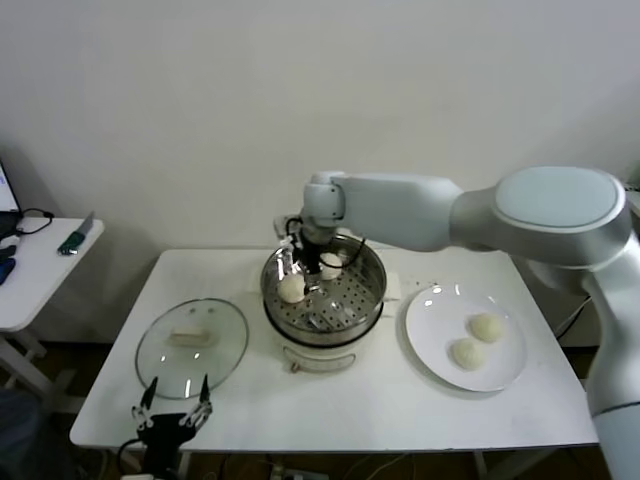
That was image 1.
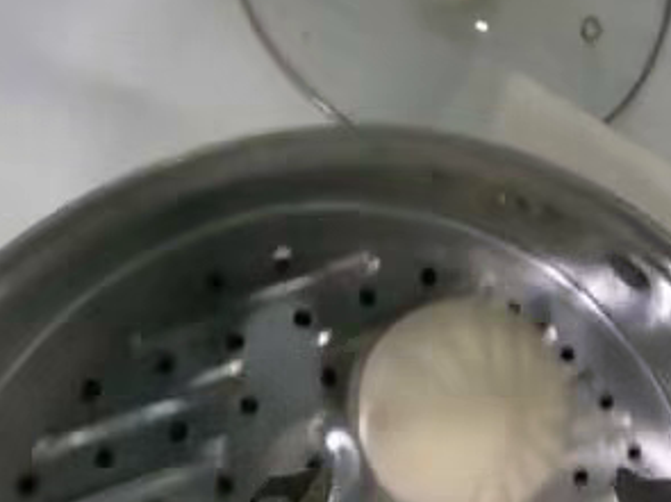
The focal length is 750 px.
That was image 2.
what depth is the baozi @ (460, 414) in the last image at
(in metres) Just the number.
0.228
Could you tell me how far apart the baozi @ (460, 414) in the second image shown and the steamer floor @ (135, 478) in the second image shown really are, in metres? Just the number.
0.111
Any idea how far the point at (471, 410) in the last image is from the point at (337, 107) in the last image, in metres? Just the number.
0.248
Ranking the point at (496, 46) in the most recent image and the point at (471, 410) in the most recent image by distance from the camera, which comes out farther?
point at (496, 46) in the most recent image
